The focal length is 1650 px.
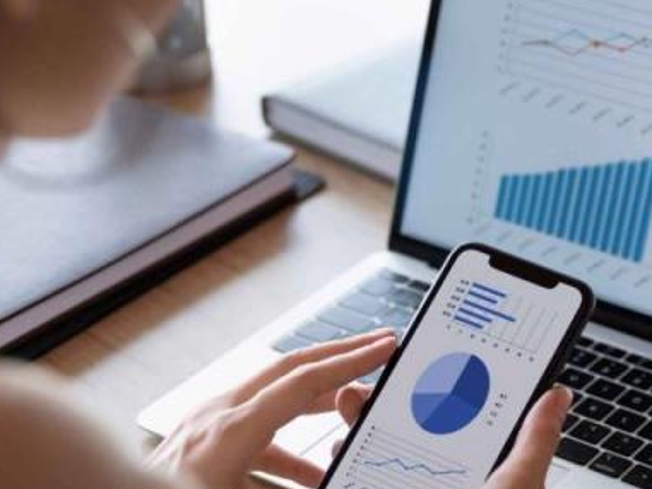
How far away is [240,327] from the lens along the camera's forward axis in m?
1.08

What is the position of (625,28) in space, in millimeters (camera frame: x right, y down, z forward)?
(187, -135, 1020)

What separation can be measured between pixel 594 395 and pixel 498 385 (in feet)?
0.43

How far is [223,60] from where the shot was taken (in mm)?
1410

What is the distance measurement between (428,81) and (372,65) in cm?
23

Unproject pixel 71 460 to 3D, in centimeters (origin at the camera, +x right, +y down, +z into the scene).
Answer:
(-7, 6, 49)

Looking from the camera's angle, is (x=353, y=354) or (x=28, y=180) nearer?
(x=28, y=180)

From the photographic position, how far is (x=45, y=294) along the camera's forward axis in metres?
1.06

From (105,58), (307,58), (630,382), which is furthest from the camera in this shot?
(307,58)

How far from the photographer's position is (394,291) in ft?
3.57

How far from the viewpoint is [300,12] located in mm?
1491

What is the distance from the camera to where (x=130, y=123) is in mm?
1264

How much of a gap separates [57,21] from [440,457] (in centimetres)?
45

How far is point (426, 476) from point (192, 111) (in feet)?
1.81

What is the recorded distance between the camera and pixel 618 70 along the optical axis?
3.36 ft

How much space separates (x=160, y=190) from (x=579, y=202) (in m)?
0.30

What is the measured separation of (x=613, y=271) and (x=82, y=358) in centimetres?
34

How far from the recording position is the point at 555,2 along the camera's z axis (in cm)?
105

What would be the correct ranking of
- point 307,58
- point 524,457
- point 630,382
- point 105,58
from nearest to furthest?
point 105,58
point 524,457
point 630,382
point 307,58

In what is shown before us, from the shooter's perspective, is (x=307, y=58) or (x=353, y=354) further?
(x=307, y=58)

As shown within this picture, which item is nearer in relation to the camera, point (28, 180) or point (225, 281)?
point (28, 180)

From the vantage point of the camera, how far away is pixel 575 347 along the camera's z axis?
1.03 m

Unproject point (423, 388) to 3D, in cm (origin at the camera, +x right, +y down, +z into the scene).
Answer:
(5, 8, 89)
